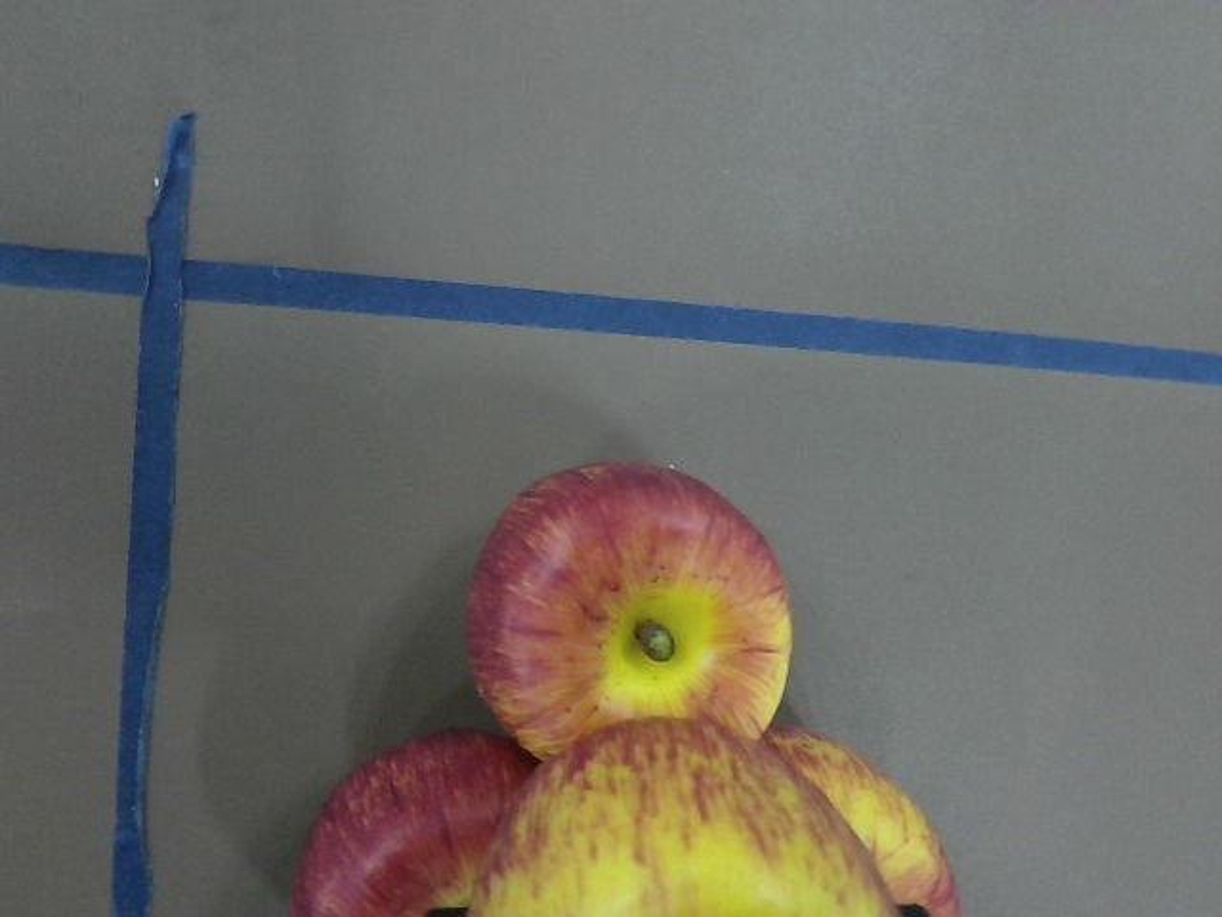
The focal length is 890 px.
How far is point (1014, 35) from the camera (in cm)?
25.0
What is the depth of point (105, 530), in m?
0.211
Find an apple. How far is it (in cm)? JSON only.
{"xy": [631, 597], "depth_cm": 17.7}
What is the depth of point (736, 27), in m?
0.235
